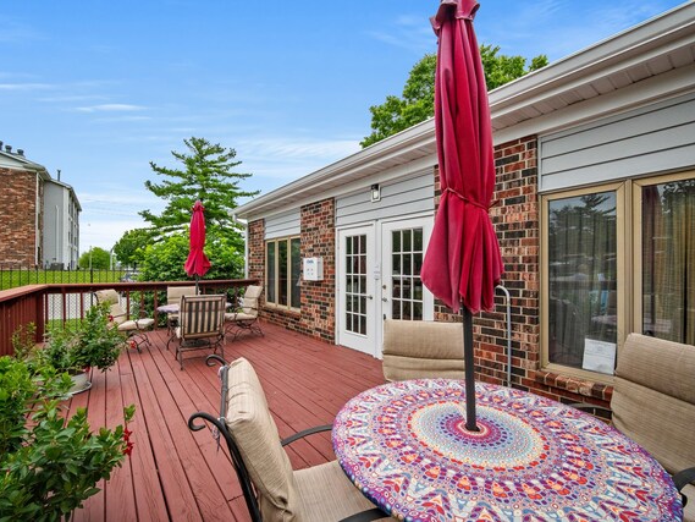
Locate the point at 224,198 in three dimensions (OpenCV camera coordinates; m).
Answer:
(-6.37, -3.21, 17.57)

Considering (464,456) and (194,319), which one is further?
(194,319)

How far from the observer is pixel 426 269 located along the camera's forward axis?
144cm

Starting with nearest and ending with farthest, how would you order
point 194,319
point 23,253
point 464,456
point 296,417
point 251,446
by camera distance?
point 251,446 → point 464,456 → point 296,417 → point 194,319 → point 23,253

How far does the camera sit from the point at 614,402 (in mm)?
1921

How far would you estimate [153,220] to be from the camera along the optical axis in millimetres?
16740

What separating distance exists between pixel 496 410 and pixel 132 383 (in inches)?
153

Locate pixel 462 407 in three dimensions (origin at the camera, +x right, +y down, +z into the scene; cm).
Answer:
(54, 69, 161)

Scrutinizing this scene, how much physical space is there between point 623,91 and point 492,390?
233 centimetres

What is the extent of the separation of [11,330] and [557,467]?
16.3ft

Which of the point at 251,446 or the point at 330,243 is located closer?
the point at 251,446

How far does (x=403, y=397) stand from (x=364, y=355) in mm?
3393

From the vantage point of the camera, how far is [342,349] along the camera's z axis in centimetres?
541

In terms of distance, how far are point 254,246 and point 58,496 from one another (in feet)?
25.3

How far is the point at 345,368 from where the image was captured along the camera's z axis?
439cm

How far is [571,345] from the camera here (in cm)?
282

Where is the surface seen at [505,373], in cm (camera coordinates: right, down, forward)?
(146, 104, 319)

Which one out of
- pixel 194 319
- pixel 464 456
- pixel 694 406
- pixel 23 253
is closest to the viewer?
pixel 464 456

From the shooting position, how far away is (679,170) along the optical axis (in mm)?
2308

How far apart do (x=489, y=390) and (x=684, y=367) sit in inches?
34.9

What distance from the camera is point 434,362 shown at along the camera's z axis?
244 centimetres

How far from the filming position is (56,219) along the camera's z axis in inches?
937

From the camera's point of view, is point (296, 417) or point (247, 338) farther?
point (247, 338)
